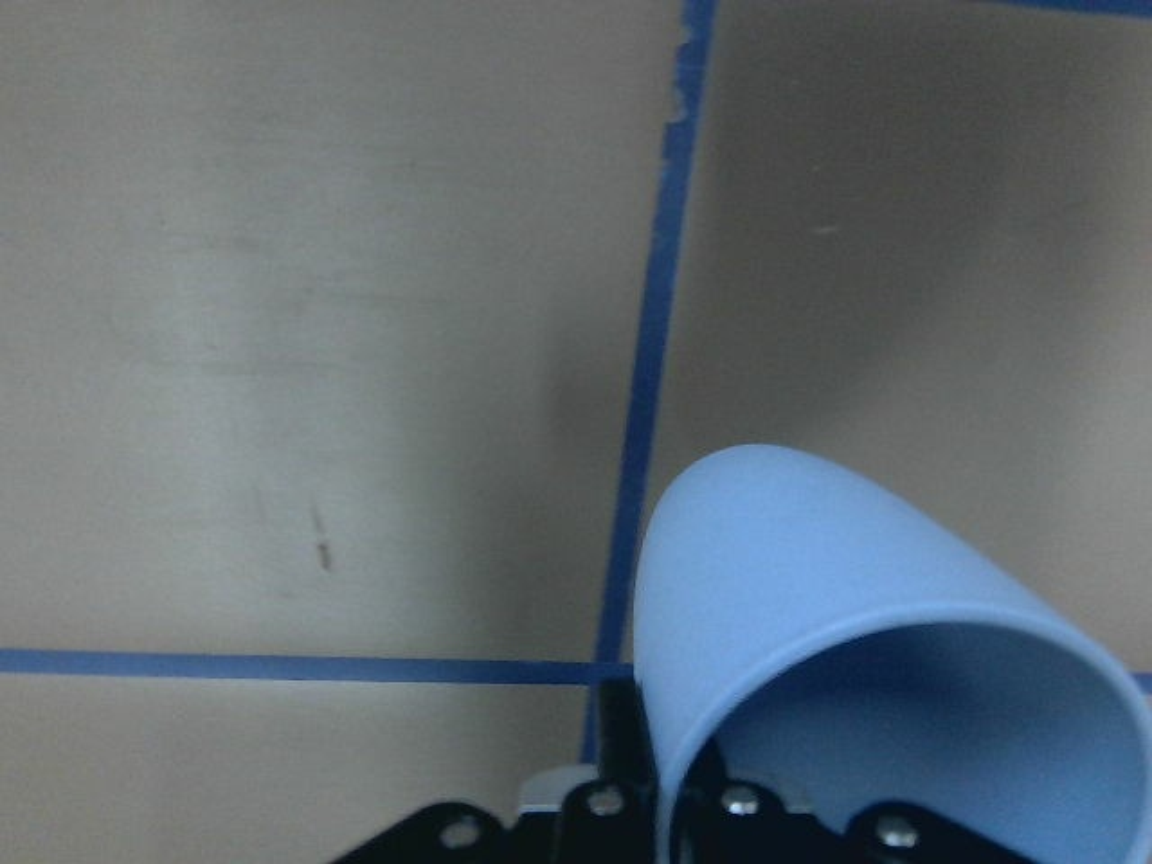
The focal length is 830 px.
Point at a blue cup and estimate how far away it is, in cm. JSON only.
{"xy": [861, 665], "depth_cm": 17.9}
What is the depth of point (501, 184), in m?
0.262
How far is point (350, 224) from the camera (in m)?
0.262
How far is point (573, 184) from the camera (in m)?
0.264
